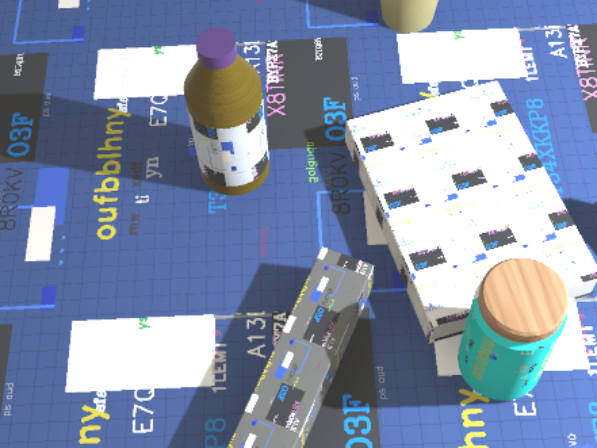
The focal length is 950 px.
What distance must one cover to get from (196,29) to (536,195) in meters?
0.370

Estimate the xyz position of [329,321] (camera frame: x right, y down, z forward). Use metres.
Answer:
(0.024, 0.074, 0.716)

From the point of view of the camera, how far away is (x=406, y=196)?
781mm

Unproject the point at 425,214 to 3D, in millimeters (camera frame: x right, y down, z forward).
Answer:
(104, -8, 772)

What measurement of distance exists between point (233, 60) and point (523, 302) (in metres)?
0.274

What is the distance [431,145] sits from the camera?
807 mm

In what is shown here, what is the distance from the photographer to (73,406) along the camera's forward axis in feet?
2.391

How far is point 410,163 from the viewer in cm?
79.8

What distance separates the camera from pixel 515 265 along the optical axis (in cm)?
64.4

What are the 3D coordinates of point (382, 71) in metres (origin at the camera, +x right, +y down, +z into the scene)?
(0.079, -0.144, 0.890)

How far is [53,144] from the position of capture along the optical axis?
33.79 inches

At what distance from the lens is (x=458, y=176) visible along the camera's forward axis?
789 millimetres

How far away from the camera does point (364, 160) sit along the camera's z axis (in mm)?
801

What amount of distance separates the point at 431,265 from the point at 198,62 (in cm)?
24.0

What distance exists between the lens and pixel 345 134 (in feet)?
2.751
